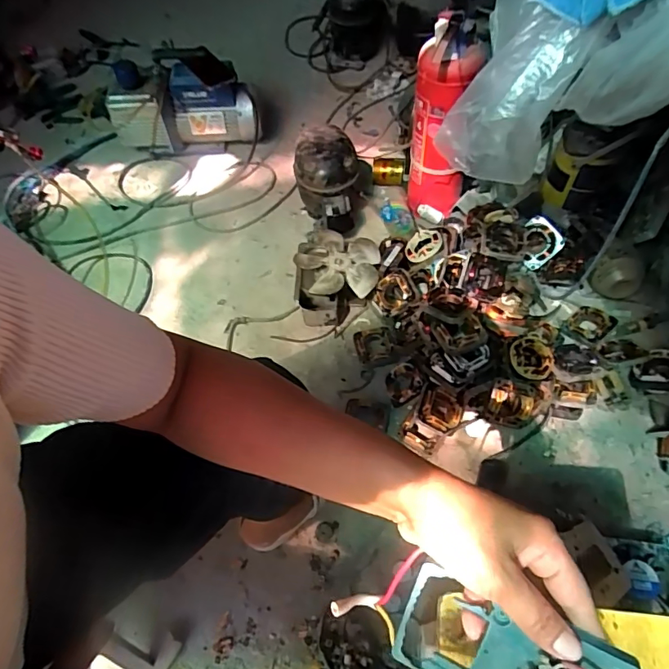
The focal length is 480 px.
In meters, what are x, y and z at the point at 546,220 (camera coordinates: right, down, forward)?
(0.412, -0.219, 0.954)

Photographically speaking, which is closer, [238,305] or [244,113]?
[238,305]

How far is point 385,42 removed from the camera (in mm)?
1478

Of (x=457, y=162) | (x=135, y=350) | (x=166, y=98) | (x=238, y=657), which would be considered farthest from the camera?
(x=166, y=98)

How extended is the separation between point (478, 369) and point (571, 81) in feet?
1.54

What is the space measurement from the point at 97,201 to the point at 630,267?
1263 millimetres

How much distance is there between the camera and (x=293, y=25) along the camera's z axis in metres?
1.72

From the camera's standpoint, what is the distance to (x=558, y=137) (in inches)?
45.51

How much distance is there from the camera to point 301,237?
45.80 inches

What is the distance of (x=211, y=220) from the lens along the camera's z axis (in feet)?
4.02

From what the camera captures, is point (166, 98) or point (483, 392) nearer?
point (483, 392)

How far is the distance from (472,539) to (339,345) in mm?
759

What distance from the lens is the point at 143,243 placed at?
46.36 inches

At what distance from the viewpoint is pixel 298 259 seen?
3.341 ft

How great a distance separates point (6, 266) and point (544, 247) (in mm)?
934

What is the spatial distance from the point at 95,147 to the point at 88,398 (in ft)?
4.38

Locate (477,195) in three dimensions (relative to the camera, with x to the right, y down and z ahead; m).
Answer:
(0.351, -0.336, 1.208)

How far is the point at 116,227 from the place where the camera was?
4.020 feet

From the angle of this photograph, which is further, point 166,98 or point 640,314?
point 166,98

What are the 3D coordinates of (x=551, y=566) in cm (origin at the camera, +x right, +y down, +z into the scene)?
(12.8, 13.8, 27.8)

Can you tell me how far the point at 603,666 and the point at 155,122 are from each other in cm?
134.8

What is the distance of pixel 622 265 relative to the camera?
3.222 ft

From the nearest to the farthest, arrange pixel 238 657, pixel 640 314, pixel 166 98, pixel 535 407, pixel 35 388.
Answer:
1. pixel 35 388
2. pixel 238 657
3. pixel 535 407
4. pixel 640 314
5. pixel 166 98
